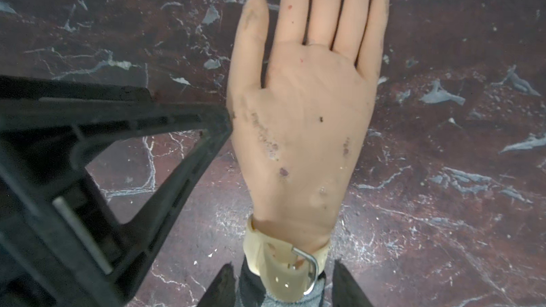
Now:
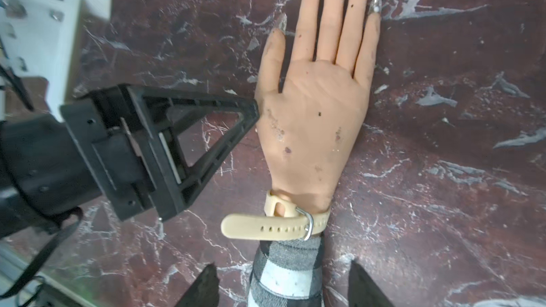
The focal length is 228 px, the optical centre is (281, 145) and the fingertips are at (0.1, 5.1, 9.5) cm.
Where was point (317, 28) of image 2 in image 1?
out of view
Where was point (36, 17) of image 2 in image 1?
out of view
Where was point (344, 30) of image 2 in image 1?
[347, 6]
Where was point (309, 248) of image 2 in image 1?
[312, 298]
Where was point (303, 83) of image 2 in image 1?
[298, 76]
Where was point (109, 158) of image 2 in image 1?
out of view
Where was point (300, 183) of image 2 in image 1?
[299, 214]
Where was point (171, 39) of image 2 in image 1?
[85, 1]
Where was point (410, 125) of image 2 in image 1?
[412, 126]
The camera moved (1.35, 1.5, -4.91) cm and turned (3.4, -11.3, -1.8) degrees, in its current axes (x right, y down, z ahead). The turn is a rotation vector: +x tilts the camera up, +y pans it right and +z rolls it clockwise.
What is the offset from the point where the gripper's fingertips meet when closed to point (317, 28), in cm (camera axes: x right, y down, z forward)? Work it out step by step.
Match in image 1: out of view, so can't triangulate
Depth ≈ 19.4 cm
Right of the camera ≈ 3.0 cm
Down from the camera ≈ -9.3 cm
Offset = (right, down, depth) - fingertips = (3.0, -9.3, 19.4) - (0.1, 5.1, 9.5) = (2.9, -14.4, 9.9) cm
Between the fingers? no
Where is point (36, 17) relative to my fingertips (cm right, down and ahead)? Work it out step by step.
Match in image 1: out of view, so can't triangulate
Depth ≈ 12.4 cm
Right of the camera ≈ -13.4 cm
Down from the camera ≈ -6.5 cm
Offset = (right, down, depth) - fingertips = (-13.4, -6.5, 12.4) - (0.1, 5.1, 9.5) = (-13.5, -11.6, 2.9) cm
Between the fingers? no
